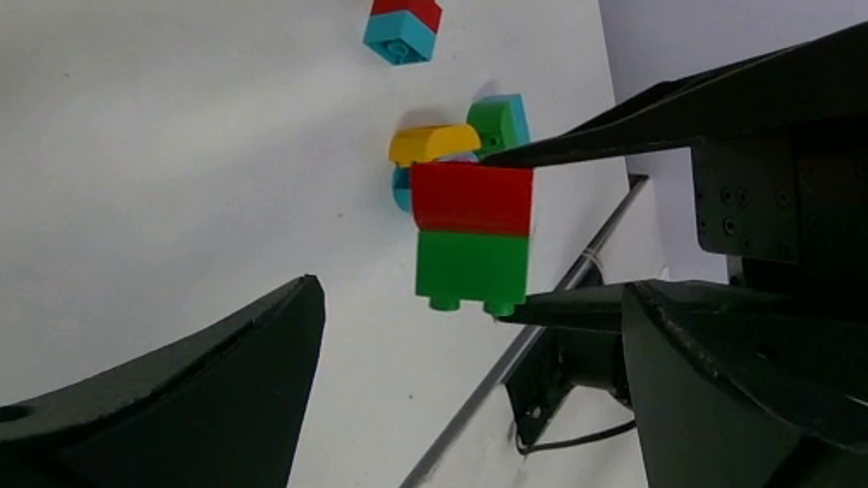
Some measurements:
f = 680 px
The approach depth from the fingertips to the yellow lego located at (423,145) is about 22.6 centimeters.
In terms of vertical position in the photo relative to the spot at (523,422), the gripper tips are further up.
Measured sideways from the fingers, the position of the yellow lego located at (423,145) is 4.4 centimeters left.
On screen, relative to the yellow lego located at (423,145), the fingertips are lower.
